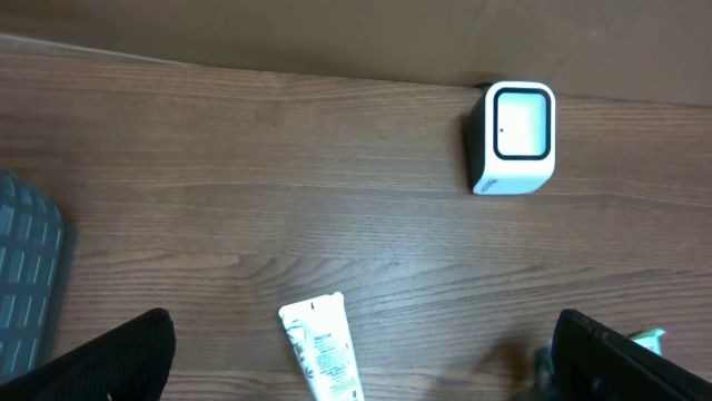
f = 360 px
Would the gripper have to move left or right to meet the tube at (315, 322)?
From what I can see, left.
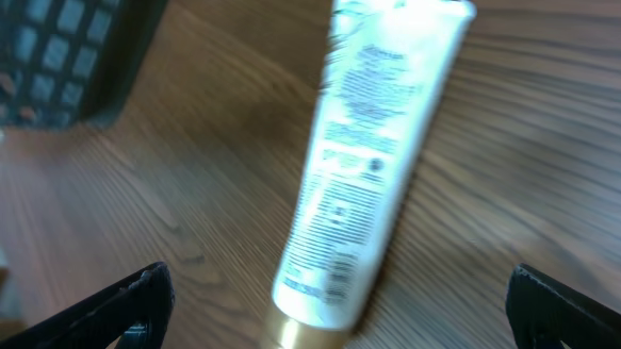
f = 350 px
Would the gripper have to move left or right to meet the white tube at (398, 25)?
From what I can see, right.
